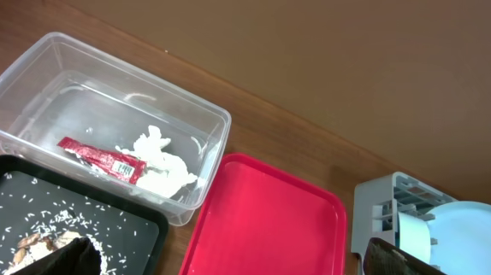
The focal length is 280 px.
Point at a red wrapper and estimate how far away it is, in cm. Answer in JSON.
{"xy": [121, 165], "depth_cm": 44.3}
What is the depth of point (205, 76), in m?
0.623
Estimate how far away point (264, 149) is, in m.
0.598
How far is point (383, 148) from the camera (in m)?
0.692
